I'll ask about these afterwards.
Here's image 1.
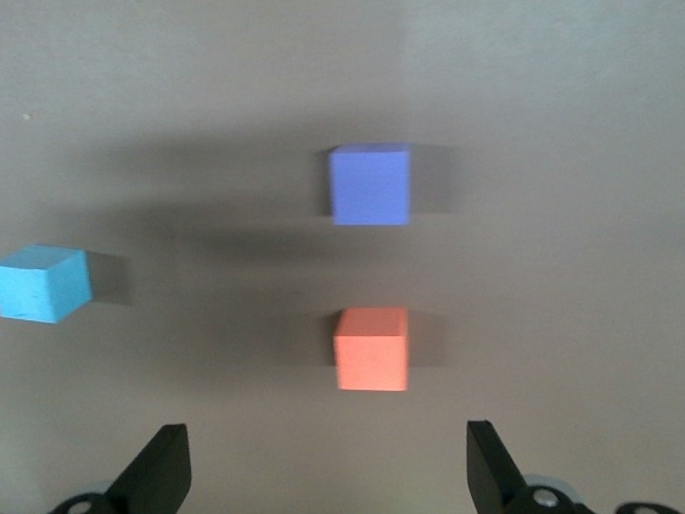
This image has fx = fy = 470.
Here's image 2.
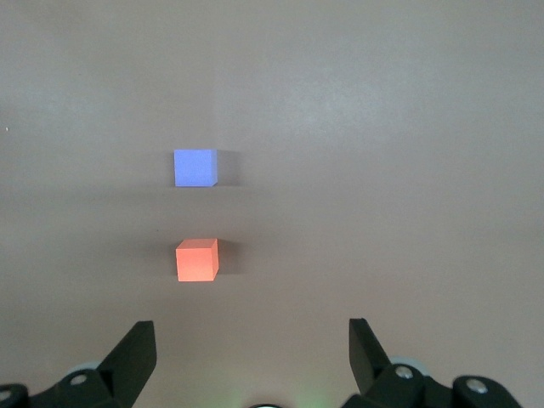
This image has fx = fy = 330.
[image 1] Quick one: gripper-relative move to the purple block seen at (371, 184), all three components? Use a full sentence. In gripper coordinates, the offset from the fingertips to the purple block seen at (371, 184) is 23 millimetres right, 94 millimetres up and 230 millimetres forward.
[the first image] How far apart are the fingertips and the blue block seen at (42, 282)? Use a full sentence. The straight-line distance between the gripper tips and the blue block seen at (42, 282) is 423 millimetres.
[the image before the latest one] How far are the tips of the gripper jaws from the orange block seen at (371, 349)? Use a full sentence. The orange block seen at (371, 349) lies roughly 277 millimetres from the fingertips.
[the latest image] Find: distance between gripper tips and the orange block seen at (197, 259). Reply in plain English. Straight-line range from the fingertips to the orange block seen at (197, 259): 421 millimetres.
